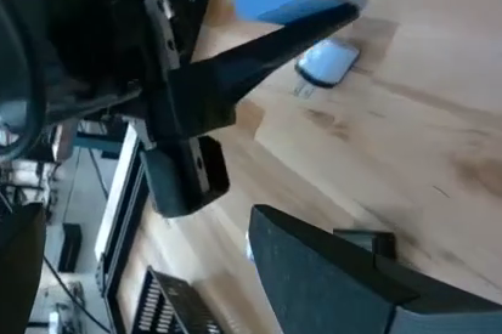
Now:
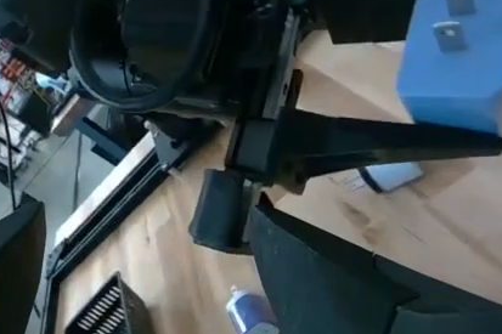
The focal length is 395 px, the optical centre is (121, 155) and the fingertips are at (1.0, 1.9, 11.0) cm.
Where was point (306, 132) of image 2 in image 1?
[199, 80]
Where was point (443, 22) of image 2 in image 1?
out of view
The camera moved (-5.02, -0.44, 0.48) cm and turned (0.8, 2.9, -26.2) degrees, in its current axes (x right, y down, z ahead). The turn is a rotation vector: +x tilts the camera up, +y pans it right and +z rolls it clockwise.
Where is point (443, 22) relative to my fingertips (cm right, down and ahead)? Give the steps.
In image 1: out of view, so can't triangulate
Estimated depth ~ 12.4 cm
Right of the camera = (x - centre x) * depth / focal length = (443 - 121) * 12.4 / 395 = 10.1 cm
Down from the camera = (y - centre y) * depth / focal length = (22 - 155) * 12.4 / 395 = -4.2 cm
From the fingertips = (right, down, depth) - fingertips = (10.1, -4.2, 12.4) - (1.0, 1.9, 11.0) = (9.1, -6.1, 1.4) cm
Between the fingers? no
